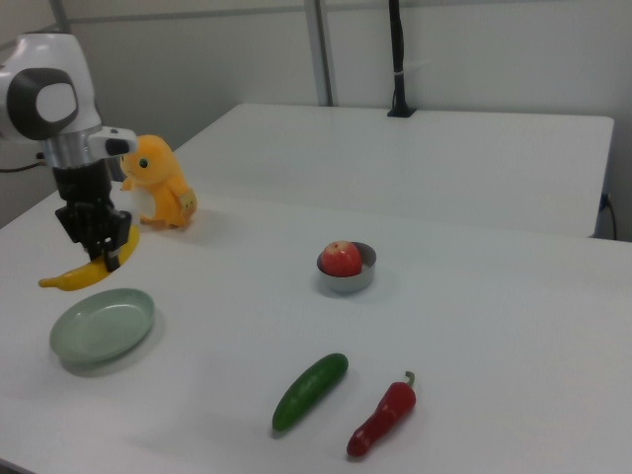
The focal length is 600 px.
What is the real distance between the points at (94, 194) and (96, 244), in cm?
11.1
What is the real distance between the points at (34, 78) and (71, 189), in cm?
18.1
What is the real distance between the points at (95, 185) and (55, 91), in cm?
16.0
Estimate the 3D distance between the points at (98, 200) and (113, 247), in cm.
7.5
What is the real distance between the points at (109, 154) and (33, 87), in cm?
15.6
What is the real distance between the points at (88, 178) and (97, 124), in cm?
7.8
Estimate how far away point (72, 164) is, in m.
0.848
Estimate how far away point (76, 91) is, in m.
0.819
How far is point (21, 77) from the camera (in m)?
0.730
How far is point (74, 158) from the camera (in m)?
0.845
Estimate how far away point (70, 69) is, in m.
0.808
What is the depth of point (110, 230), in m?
0.928
